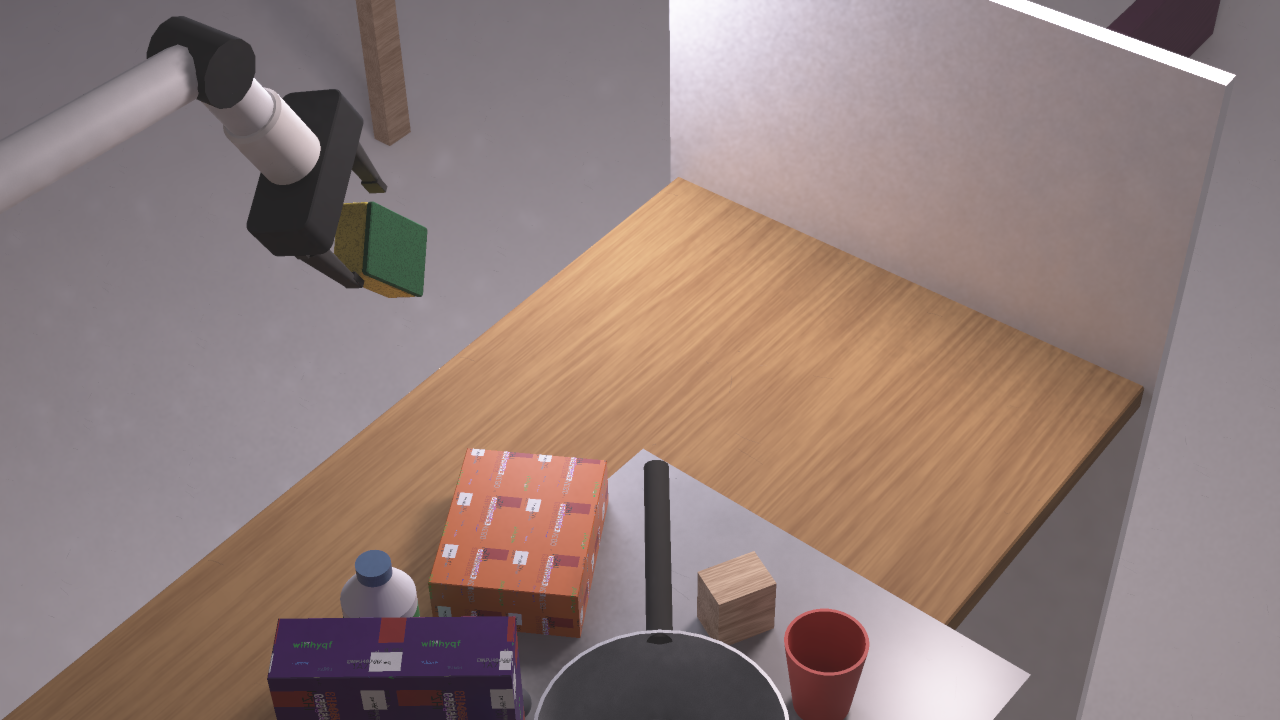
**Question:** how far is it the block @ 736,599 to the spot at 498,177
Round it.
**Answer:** 2.1 m.

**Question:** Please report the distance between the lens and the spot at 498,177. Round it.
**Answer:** 3.6 m.

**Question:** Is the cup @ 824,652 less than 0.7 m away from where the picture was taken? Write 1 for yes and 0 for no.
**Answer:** 0

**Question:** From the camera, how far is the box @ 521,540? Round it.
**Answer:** 1.7 m.

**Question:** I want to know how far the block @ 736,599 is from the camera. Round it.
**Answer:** 1.6 m.

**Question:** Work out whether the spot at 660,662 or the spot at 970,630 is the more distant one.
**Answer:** The spot at 970,630.

